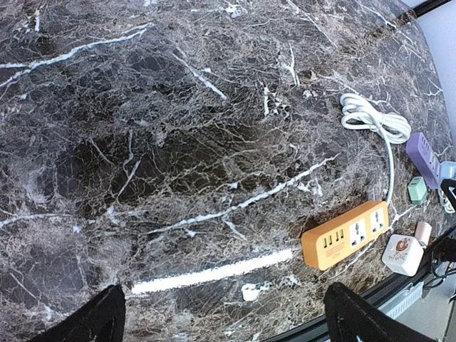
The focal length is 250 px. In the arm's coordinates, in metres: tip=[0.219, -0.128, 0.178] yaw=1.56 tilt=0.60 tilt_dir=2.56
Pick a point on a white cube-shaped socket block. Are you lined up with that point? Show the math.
White cube-shaped socket block: pixel (404, 252)
Going straight down, the gripper lands at: (172, 235)
Gap right in the image ≈ 0.361 m
Gap up in the image ≈ -0.071 m
Image right, in the arm's axes = (cos(yaw), sin(yaw)) = (cos(1.56), sin(1.56)) = (0.011, 1.000)
Image up, in the arm's axes = (-sin(yaw), cos(yaw)) = (-1.000, 0.011)
Move = gap right × image right + gap up × image up = 0.361 × (0.011, 1.000) + (-0.071) × (-1.000, 0.011) = (0.075, 0.360) m
New position = tip + move = (0.219, -0.128) + (0.075, 0.360) = (0.294, 0.232) m
Distance to move = √(0.075² + 0.360²) = 0.368 m
Lined up (within 0.02 m)? 0.368 ≥ 0.02, so no
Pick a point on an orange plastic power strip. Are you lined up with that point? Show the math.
Orange plastic power strip: pixel (330, 242)
Going straight down, the gripper lands at: (172, 235)
Gap right in the image ≈ 0.187 m
Gap up in the image ≈ -0.024 m
Image right, in the arm's axes = (cos(yaw), sin(yaw)) = (cos(1.56), sin(1.56)) = (0.011, 1.000)
Image up, in the arm's axes = (-sin(yaw), cos(yaw)) = (-1.000, 0.011)
Move = gap right × image right + gap up × image up = 0.187 × (0.011, 1.000) + (-0.024) × (-1.000, 0.011) = (0.026, 0.187) m
New position = tip + move = (0.219, -0.128) + (0.026, 0.187) = (0.245, 0.059) m
Distance to move = √(0.026² + 0.187²) = 0.189 m
Lined up (within 0.02 m)? 0.189 ≥ 0.02, so no
